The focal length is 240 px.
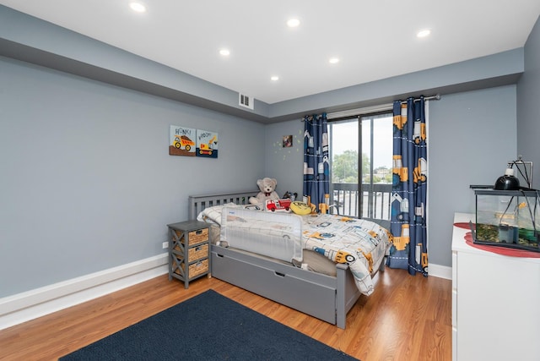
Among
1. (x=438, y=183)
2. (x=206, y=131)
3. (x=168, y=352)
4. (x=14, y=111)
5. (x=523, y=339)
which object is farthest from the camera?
(x=206, y=131)

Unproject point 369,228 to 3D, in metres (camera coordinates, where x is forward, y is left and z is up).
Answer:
(2.82, -1.19, -0.57)

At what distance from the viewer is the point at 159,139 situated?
3.16 meters

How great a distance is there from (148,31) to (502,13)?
2.97 meters

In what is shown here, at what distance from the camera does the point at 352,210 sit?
4.05 meters

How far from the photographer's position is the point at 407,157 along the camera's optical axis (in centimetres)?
327

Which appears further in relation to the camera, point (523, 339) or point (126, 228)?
point (126, 228)

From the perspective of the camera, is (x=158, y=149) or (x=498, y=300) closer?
(x=498, y=300)

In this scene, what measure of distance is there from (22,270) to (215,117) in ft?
9.43

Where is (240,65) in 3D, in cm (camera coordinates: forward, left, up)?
(281, 36, 136)

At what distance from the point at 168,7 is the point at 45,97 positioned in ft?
5.15

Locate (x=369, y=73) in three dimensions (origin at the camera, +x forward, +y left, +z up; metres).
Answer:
(2.98, -1.25, 1.35)

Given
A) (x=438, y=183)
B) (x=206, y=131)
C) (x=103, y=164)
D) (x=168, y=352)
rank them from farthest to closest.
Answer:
(x=206, y=131) > (x=438, y=183) > (x=103, y=164) > (x=168, y=352)

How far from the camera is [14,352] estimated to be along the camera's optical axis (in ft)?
5.96

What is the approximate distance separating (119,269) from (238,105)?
272cm

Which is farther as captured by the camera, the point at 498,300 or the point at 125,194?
the point at 125,194

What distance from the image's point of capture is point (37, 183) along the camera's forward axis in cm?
227

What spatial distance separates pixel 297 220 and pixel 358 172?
1947 millimetres

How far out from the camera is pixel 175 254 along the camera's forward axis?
2.94 m

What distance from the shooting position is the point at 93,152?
2604 mm

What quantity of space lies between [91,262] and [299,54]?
3205mm

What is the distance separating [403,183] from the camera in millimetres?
3295

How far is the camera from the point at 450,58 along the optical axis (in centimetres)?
261
